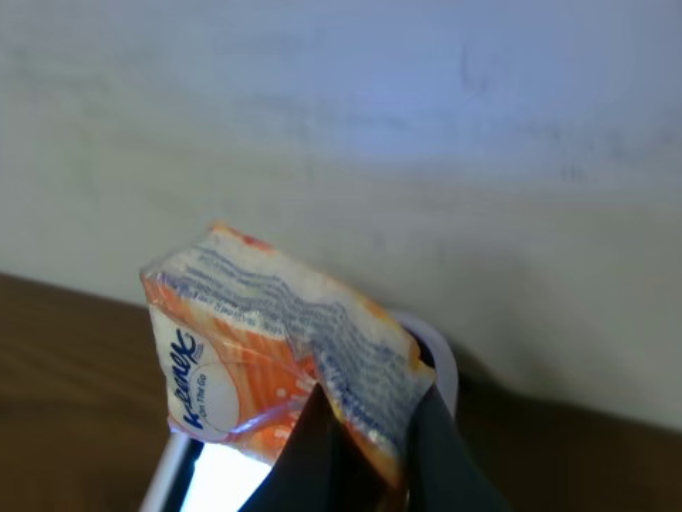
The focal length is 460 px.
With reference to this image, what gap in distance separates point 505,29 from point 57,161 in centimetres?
21.9

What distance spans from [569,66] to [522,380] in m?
0.15

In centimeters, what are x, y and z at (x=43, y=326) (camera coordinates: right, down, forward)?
(-18.6, 4.4, 29.8)

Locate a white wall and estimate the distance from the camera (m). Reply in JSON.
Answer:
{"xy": [488, 142], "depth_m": 0.162}

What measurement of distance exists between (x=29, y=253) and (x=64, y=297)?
3.5 centimetres

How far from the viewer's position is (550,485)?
0.664ft

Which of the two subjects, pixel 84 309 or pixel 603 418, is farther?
pixel 84 309

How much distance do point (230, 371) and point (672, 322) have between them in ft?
0.58

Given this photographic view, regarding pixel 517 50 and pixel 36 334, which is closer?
pixel 517 50

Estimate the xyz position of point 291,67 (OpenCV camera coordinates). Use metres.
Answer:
(-0.018, -0.069, 0.170)

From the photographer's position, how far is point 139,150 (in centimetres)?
21.6

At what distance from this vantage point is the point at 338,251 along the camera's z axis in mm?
215

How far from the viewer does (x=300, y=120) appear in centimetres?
18.1

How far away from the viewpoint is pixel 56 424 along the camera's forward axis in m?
0.24

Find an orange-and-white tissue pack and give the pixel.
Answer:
(252,354)

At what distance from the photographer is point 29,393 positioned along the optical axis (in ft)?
0.85

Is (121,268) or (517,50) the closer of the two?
(517,50)

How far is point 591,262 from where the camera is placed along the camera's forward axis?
0.18 metres

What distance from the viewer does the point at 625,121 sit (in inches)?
5.62
